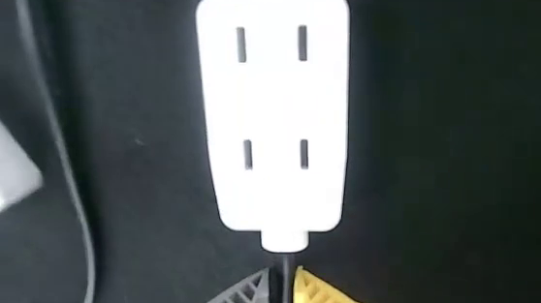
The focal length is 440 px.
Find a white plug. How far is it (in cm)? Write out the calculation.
Position in the image: (274, 48)
Edge pixels: (206, 121), (346, 121)
Span in pixels = 346 - 206 = 140 px
Actual span ≈ 2.9 cm
Depth = focal length · actual span / span in pixels = 440 · 2.9 / 140 = 9.1 cm
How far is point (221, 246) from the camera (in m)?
0.124
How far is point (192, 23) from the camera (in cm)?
9.8
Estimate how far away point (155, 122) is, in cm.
10.8
